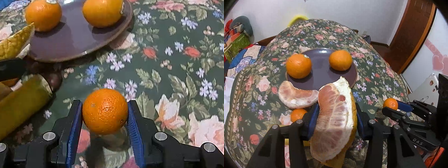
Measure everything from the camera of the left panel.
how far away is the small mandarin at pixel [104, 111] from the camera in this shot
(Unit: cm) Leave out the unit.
10.1
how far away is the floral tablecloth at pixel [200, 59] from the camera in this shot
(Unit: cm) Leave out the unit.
18.9
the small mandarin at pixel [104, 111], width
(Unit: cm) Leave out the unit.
3.1
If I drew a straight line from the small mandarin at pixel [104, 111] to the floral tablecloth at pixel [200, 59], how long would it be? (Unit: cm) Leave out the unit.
15.8
